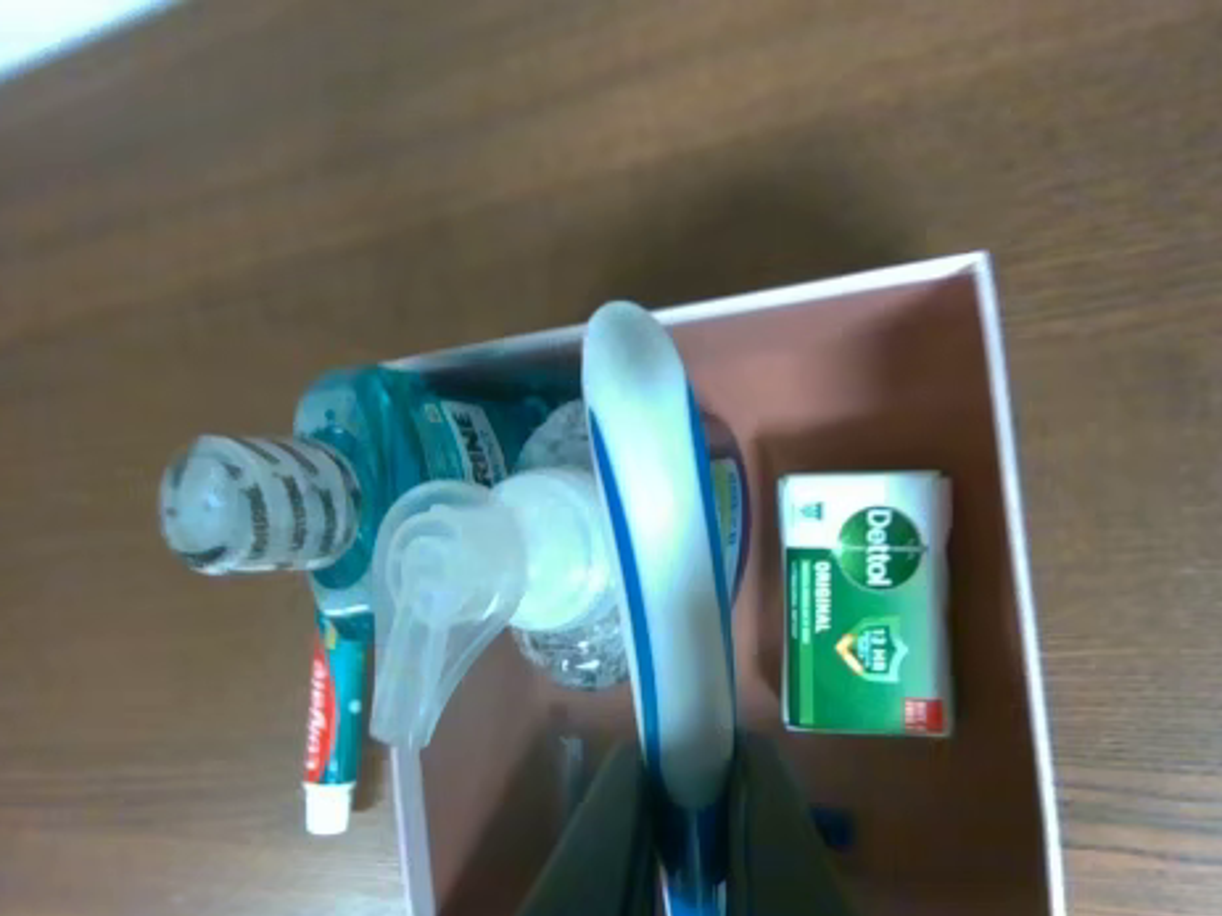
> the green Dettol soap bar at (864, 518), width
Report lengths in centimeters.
5cm
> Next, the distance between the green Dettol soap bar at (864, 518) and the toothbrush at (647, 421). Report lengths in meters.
0.22m
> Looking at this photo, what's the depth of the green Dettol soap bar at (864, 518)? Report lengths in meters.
0.28m
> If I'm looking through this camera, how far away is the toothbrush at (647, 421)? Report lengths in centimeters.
8cm
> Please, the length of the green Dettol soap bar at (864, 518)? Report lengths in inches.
3in
